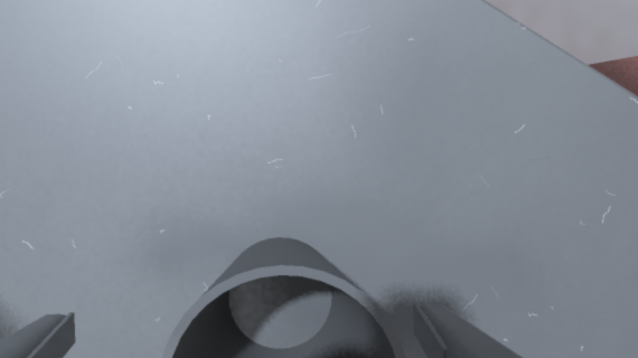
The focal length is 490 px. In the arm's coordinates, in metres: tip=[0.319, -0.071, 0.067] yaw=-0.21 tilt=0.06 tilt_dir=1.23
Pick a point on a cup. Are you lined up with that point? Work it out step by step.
Cup: pixel (284, 326)
Where the gripper would land: (253, 262)
Error right in the image ≈ 0.012 m
Error up in the image ≈ -0.041 m
Image right, in the arm's axes = (cos(yaw), sin(yaw)) = (cos(-0.21), sin(-0.21)) = (0.978, -0.208)
Image up, in the arm's axes = (-sin(yaw), cos(yaw)) = (0.208, 0.978)
Move = error right × image right + error up × image up = 0.012 × (0.978, -0.208) + (-0.041) × (0.208, 0.978) = (0.003, -0.043) m
Goal = tip + move = (0.319, -0.071) + (0.003, -0.043) = (0.322, -0.114) m
Length of the move = √(0.003² + (-0.043)²) = 0.043 m
Lined up (within 0.02 m)? 0.043 ≥ 0.02, so no
